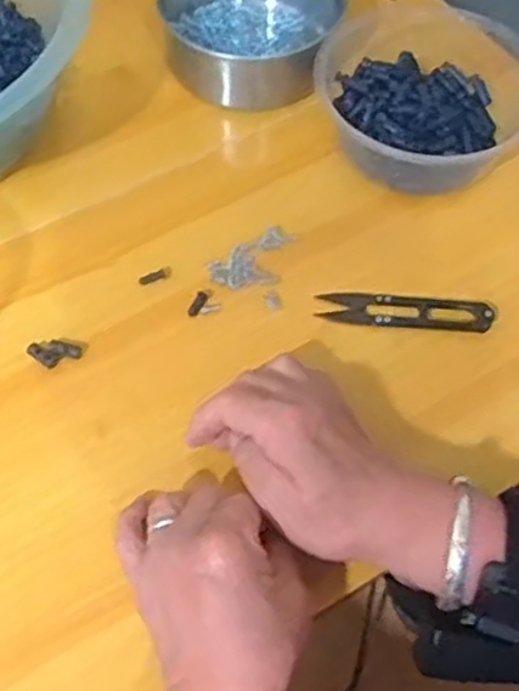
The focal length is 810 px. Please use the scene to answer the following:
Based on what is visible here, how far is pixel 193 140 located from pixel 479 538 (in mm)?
352

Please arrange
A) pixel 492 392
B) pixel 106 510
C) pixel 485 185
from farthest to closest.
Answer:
pixel 485 185
pixel 492 392
pixel 106 510

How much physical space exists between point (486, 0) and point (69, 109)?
675 mm

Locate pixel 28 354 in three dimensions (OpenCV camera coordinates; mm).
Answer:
(-131, 5, 457)

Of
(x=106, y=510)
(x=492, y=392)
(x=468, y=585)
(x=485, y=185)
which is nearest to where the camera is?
(x=468, y=585)

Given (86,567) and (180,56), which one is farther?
(180,56)

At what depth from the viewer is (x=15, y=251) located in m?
0.49

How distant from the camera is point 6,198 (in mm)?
515

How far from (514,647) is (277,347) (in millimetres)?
194

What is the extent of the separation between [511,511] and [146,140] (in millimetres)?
357

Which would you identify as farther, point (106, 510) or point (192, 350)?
point (192, 350)

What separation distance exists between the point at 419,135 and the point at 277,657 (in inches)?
13.47

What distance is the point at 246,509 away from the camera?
1.190ft

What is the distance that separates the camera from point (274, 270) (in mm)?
488

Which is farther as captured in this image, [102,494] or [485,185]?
[485,185]

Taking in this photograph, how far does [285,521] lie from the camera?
36.6cm

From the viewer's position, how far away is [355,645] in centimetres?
77.7

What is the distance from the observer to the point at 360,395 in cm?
44.6

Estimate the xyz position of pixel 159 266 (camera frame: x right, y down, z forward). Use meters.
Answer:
(-0.061, -0.048, 0.494)

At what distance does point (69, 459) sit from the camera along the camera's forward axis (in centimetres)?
42.6

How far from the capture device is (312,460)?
0.36 metres

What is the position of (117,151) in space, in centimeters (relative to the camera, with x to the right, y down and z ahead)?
(-9.9, -13.6, 56.4)

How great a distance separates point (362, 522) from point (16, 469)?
0.602ft
